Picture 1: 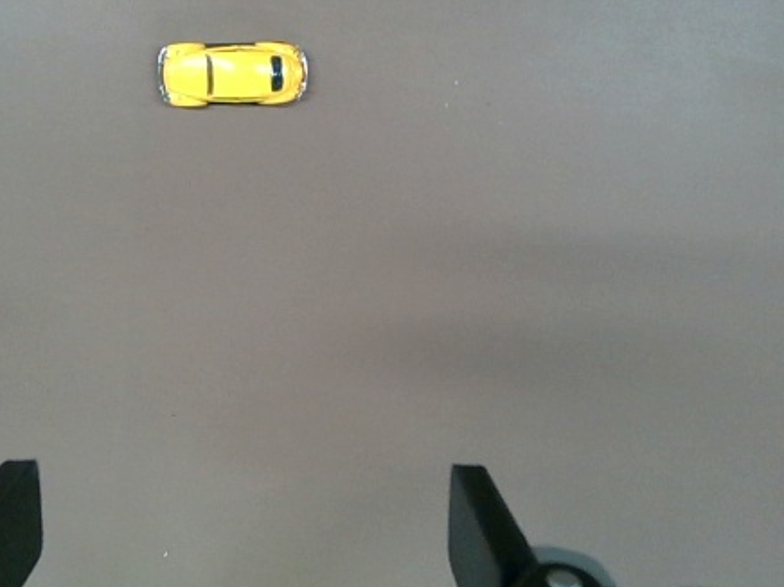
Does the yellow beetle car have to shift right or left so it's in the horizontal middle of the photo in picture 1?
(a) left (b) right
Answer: (b)
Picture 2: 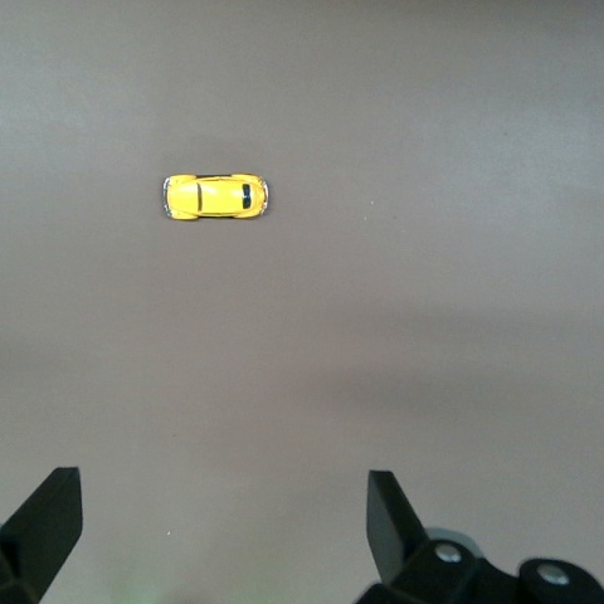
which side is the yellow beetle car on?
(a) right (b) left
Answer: (b)
